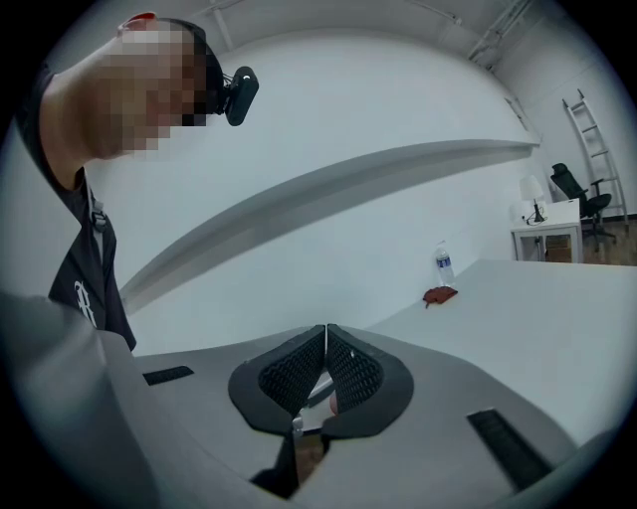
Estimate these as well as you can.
How far into the scene is the surface at (x=293, y=291), counting from the camera? Use meters. Number only. 0.610
Determine whether the surface at (x=267, y=134) or the surface at (x=330, y=213) is closer to the camera. surface at (x=267, y=134)
Would you say the surface at (x=343, y=205) sits under 0.38 m away from the camera? No
How far is the surface at (x=192, y=230) from where the picture was taken? Use meters. Number only. 0.425
How far away from the viewer does the surface at (x=450, y=298) sit? Use meters. Number only. 0.548
Depth of the surface at (x=201, y=231) from the viewer? Use meters. Number only. 0.477
how far away is the surface at (x=192, y=230) from the surface at (x=293, y=291)
Use meters. Number only. 0.447
